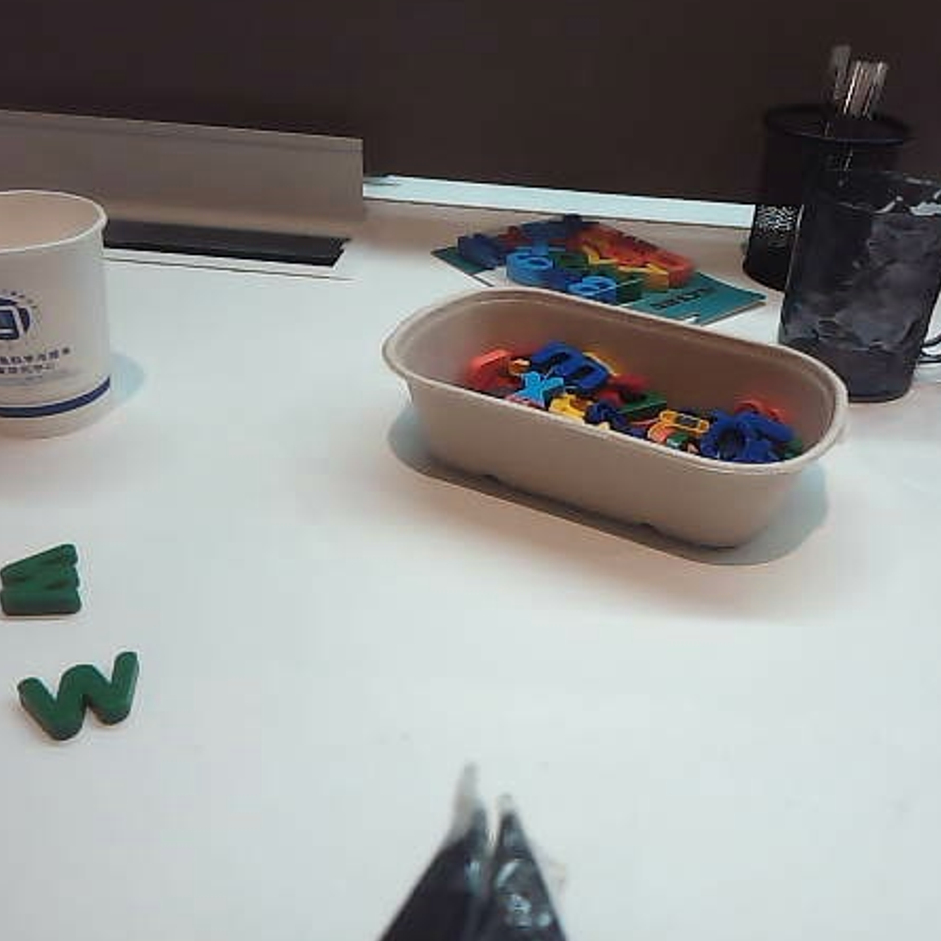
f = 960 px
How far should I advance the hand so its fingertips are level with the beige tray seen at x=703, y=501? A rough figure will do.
23 centimeters
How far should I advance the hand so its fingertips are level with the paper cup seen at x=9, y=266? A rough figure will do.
28 centimeters
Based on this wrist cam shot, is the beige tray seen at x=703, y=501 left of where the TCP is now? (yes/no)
no
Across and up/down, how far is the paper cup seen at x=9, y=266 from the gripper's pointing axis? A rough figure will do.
left: 21 centimeters, down: 5 centimeters
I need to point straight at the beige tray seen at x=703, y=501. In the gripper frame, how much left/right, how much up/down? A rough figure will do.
right: 5 centimeters, down: 11 centimeters
